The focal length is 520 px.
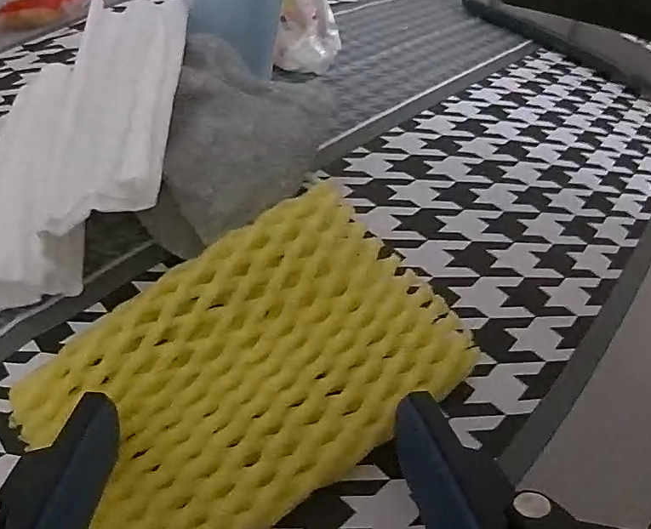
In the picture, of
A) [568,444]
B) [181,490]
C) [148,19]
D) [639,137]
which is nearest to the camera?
[181,490]

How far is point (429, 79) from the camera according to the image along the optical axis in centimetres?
26.0

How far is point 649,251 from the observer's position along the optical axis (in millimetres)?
186

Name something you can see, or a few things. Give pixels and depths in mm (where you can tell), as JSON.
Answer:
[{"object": "grey cloth", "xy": [243, 149], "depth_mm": 154}, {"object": "yellow foam net", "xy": [252, 353]}, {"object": "folded white sheet", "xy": [73, 157], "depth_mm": 126}, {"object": "small blue bag", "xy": [239, 4], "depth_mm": 185}]

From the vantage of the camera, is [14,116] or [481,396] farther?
[14,116]

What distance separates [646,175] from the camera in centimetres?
22.2

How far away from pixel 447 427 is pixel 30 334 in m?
0.12

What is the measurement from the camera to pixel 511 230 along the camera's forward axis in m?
0.18

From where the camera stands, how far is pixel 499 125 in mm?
234

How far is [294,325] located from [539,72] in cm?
24.8

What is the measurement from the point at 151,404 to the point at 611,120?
272mm

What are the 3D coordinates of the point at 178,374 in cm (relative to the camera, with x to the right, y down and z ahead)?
(-3.4, 2.6, 11.6)

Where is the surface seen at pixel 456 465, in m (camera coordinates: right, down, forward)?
(0.025, 0.036, 0.089)

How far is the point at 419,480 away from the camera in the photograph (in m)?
0.10

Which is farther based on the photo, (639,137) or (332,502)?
(639,137)

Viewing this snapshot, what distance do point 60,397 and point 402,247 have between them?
11.6 centimetres

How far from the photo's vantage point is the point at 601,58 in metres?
0.30

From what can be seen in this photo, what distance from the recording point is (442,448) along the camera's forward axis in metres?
0.09
